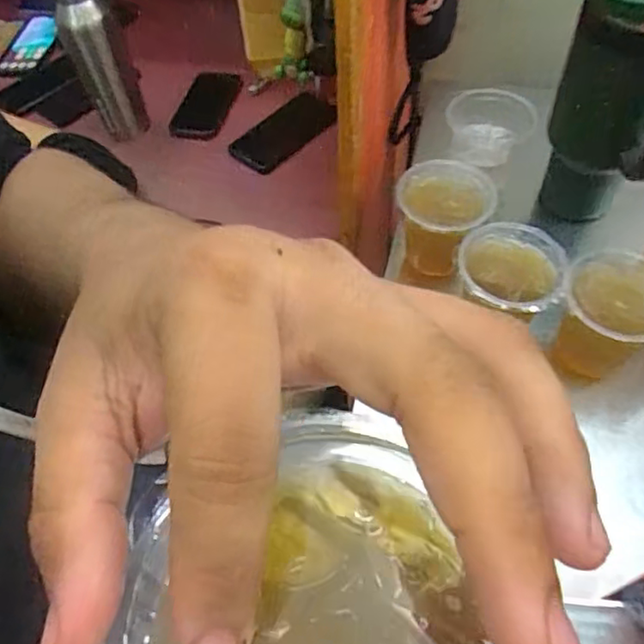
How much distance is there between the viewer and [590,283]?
509 millimetres

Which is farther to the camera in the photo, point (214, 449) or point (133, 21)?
point (133, 21)

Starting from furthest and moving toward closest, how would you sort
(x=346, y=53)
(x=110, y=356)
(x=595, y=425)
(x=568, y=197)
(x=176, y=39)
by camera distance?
1. (x=176, y=39)
2. (x=568, y=197)
3. (x=595, y=425)
4. (x=346, y=53)
5. (x=110, y=356)

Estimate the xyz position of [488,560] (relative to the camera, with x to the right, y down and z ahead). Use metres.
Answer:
(0.026, 0.037, 0.098)

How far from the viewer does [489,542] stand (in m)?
0.098

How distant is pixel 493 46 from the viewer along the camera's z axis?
2.930 ft

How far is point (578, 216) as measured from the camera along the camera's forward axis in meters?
0.665

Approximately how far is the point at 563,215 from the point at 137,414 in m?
0.622

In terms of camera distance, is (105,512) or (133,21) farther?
(133,21)

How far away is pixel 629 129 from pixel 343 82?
0.267 m

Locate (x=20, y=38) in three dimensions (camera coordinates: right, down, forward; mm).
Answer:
(-537, -505, 1035)

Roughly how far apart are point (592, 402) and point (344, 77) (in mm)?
365

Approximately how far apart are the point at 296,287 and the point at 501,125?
0.604 m

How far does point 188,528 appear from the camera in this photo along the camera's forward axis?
4.42 inches

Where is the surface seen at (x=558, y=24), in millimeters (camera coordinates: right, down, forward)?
(346, -437, 882)

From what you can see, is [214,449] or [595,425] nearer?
[214,449]

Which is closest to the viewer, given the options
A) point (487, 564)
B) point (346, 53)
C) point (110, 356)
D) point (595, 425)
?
point (487, 564)

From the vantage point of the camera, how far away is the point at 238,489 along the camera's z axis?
0.112m

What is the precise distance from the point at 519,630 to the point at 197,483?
0.186 ft

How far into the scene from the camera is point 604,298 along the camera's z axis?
500mm

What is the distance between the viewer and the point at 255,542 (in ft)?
0.381

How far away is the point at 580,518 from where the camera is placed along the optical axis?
0.389 ft
